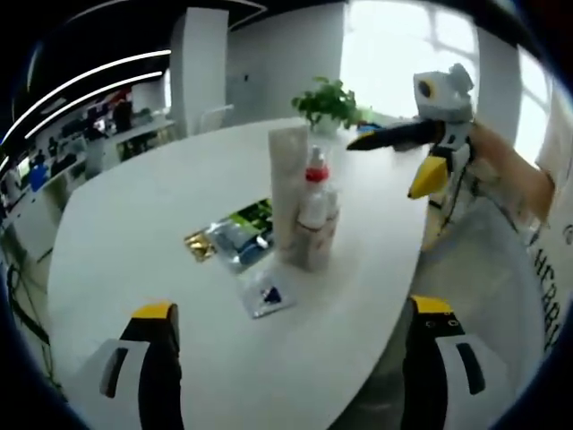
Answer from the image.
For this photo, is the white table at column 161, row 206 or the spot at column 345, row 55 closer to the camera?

Closer: the white table at column 161, row 206

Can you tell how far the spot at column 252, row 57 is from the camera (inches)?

The camera is 94.8 in from the spot at column 252, row 57.

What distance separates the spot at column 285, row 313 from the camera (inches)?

8.4 in, roughly.

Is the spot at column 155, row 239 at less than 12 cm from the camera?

nope

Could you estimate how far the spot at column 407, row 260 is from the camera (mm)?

Looks like 283 mm.

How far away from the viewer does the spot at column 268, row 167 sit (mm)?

About 564 mm from the camera.

